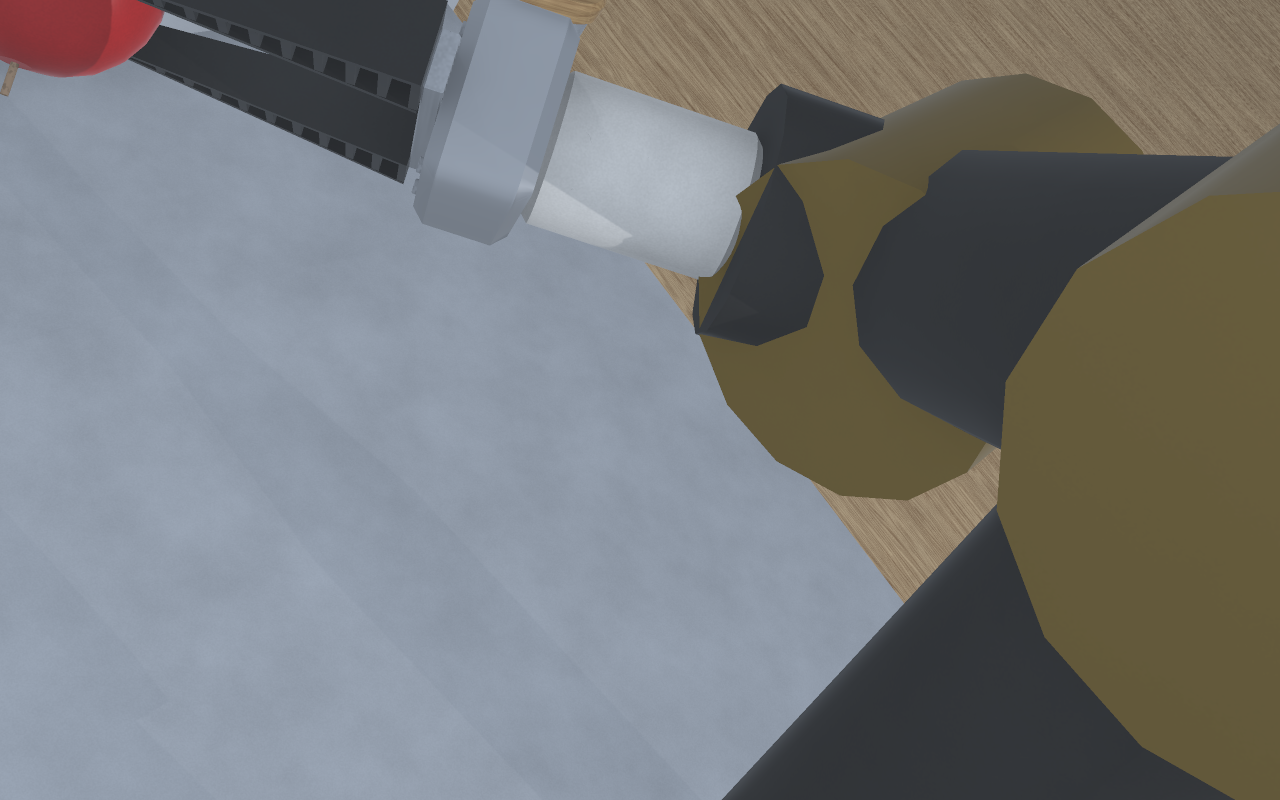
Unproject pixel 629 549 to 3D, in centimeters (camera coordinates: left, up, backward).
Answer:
(0.5, -7.7, -83.6)

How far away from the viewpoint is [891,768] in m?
0.35

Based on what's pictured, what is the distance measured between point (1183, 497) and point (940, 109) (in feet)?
0.93

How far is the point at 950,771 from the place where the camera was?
1.100 ft

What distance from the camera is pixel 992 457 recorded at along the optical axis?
239.9 cm

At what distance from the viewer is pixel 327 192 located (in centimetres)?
88.3

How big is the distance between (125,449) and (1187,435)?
1.860 feet

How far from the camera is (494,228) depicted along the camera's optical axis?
1.696ft

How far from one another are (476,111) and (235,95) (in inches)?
4.41

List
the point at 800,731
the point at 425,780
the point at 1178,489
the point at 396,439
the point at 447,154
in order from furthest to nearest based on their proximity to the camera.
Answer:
the point at 396,439 → the point at 425,780 → the point at 447,154 → the point at 800,731 → the point at 1178,489

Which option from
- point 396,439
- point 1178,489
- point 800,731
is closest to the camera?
point 1178,489

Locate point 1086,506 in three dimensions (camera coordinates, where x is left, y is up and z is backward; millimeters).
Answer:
(-74, -18, -272)

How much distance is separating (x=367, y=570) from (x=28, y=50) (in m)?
0.33

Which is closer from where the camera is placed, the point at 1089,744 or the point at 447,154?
the point at 1089,744

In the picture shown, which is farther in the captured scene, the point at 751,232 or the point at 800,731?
the point at 751,232

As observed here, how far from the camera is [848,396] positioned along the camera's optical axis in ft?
1.65

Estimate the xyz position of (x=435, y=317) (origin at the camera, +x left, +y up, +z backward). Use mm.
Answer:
(109, 44, -867)

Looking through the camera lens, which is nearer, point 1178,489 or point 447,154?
point 1178,489

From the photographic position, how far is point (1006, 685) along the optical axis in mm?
321

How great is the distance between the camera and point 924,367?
0.43 meters

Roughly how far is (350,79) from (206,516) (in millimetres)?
321

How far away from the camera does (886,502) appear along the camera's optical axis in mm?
2226

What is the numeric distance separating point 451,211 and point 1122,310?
292mm
